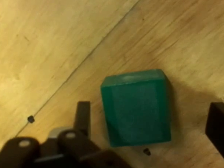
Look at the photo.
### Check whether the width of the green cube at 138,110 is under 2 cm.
No.

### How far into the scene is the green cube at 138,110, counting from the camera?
It's 0.146 m away.

